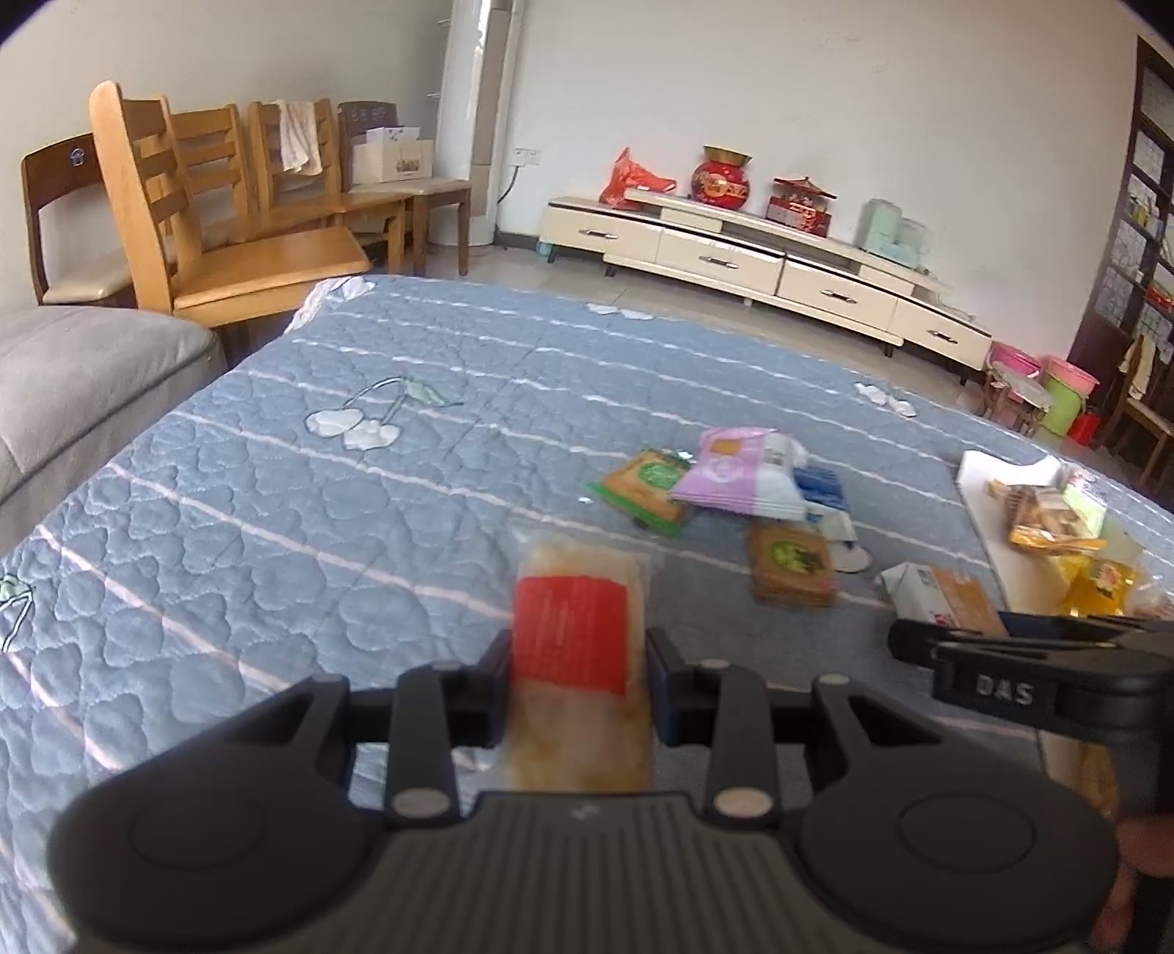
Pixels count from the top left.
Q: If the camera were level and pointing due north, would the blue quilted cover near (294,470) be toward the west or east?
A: west
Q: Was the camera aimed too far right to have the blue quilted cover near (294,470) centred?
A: yes
